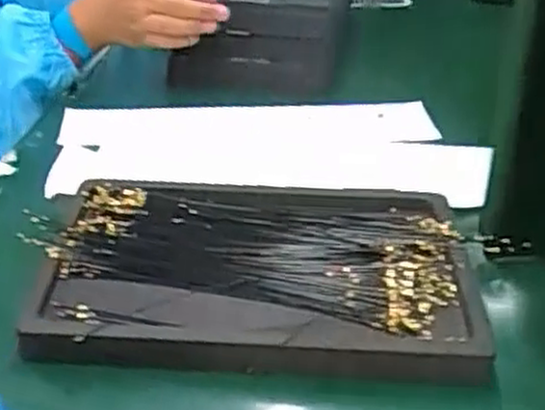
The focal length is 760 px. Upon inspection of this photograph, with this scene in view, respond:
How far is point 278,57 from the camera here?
2.332 ft

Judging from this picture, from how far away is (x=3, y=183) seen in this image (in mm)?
552

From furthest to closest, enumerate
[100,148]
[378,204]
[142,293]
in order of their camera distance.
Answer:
1. [100,148]
2. [378,204]
3. [142,293]

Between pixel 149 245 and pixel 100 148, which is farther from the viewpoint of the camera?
pixel 100 148

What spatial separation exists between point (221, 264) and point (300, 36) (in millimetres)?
313

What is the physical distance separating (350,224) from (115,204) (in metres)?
0.155

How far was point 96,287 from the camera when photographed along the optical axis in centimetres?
43.5

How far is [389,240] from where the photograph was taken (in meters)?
0.473

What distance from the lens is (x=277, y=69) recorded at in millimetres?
720

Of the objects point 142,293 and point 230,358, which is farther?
point 142,293

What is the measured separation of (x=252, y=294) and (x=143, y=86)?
369 mm

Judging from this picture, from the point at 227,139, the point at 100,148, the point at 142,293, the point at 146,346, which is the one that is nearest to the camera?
the point at 146,346

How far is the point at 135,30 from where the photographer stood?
0.659m

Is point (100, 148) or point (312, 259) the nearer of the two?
point (312, 259)

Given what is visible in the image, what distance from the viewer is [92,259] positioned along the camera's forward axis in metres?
0.450

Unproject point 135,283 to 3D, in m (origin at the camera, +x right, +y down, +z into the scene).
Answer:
(-0.080, 0.046, 0.439)

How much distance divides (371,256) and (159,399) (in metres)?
0.156

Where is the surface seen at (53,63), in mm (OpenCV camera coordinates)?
(-201, -130, 679)

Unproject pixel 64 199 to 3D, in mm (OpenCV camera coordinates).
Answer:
(-146, -4, 524)

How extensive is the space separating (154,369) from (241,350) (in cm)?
4.8

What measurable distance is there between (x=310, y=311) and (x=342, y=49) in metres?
0.346

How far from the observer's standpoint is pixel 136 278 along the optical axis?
44.3cm

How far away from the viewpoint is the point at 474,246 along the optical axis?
0.470 metres
